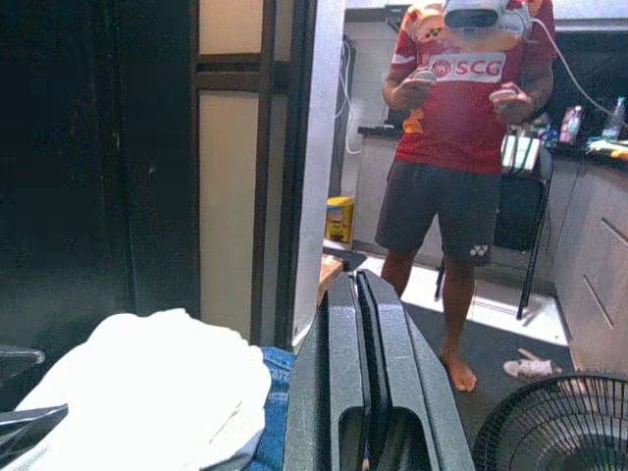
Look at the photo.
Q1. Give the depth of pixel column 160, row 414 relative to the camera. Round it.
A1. 29 cm.

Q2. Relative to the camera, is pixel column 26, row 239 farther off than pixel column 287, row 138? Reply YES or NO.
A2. NO.

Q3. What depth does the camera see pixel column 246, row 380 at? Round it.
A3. 35 cm.

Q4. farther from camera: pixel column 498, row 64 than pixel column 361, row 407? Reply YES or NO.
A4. YES.

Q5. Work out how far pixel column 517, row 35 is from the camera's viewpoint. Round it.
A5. 107 cm.

